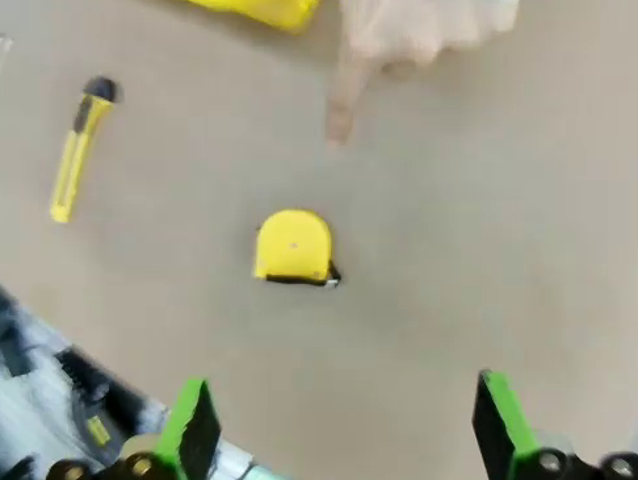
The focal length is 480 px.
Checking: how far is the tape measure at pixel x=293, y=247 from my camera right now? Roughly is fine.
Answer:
372 millimeters
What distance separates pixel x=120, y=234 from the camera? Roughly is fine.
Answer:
422 millimeters
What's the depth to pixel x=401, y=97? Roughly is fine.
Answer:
366 millimeters
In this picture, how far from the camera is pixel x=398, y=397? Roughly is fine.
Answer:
397 millimeters
